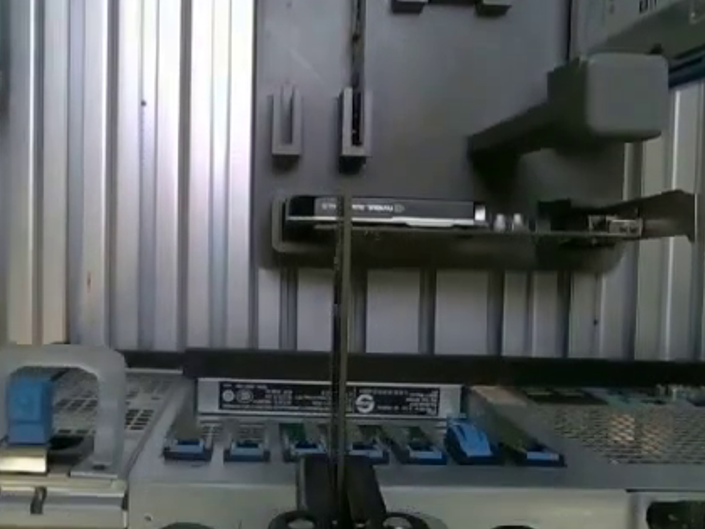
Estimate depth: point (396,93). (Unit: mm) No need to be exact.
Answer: 367 millimeters.
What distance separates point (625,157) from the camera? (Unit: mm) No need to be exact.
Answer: 394 millimeters.
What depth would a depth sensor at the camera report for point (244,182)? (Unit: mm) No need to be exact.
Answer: 364 millimeters.
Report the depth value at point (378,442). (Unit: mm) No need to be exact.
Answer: 246 millimeters.
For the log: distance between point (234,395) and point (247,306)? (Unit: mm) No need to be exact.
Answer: 50 millimeters.
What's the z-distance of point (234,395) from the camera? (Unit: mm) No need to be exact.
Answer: 350 millimeters.
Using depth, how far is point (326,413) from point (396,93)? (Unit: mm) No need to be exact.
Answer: 179 millimeters.
